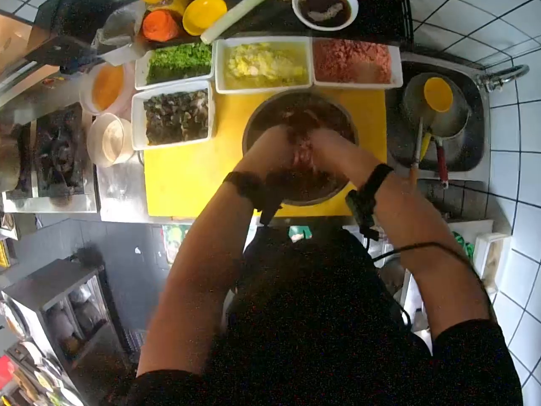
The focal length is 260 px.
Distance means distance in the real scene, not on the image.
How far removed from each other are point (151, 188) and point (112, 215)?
0.652 feet

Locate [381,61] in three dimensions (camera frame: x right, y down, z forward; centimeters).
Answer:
(25.4, -32.7, 49.5)

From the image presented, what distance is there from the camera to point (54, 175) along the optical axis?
62.3 cm

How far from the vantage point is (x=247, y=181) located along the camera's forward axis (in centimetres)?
41.1

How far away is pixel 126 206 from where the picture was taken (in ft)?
2.121

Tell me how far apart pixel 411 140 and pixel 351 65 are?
0.266 meters

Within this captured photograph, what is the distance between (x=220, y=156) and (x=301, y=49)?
302mm

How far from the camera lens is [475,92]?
571 millimetres

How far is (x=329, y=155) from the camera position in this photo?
17.00 inches

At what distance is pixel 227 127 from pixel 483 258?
2.525 feet

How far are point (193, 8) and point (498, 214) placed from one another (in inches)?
39.53

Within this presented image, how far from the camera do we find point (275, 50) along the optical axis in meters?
0.492

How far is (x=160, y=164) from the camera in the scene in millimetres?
561

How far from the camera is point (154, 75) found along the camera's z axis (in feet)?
1.758

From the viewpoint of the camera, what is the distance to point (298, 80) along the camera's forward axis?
19.85 inches

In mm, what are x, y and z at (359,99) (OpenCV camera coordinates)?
(185, -217, 489)

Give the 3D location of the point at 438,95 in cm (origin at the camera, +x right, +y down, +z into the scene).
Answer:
(49.2, -31.5, 59.9)

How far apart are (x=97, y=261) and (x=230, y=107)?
1.496 metres
